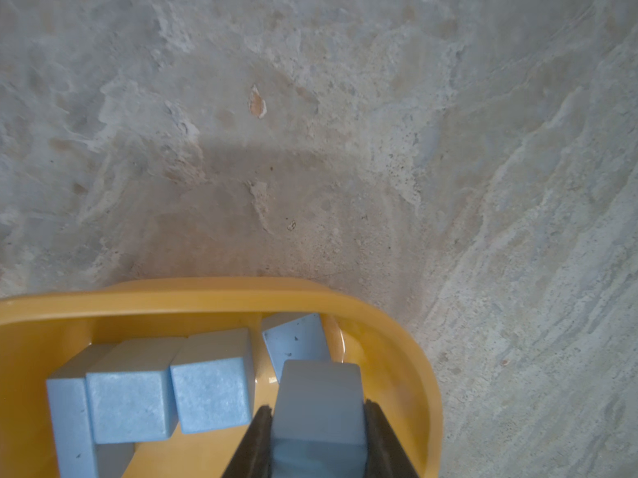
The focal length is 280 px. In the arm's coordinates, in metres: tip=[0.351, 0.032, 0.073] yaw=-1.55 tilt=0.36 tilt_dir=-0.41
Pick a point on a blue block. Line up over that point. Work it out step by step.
Blue block: at (317, 398)
Where the gripper would land: (318, 415)
Offset right in the image ≈ -0.002 m
Offset up in the image ≈ 0.010 m
Image right, in the arm's axes = (cos(yaw), sin(yaw)) = (cos(-1.55), sin(-1.55)) = (0.021, -1.000)
Image up, in the arm's axes = (-sin(yaw), cos(yaw)) = (1.000, 0.021)
Move = offset right × image right + offset up × image up = -0.002 × (0.021, -1.000) + 0.010 × (1.000, 0.021) = (0.010, 0.002) m
Target = tip + move = (0.351, 0.032) + (0.010, 0.002) = (0.361, 0.034) m
Distance to move = √(0.010² + 0.002²) = 0.010 m
Already lined up (within 0.02 m)? 0.010 < 0.02, so yes
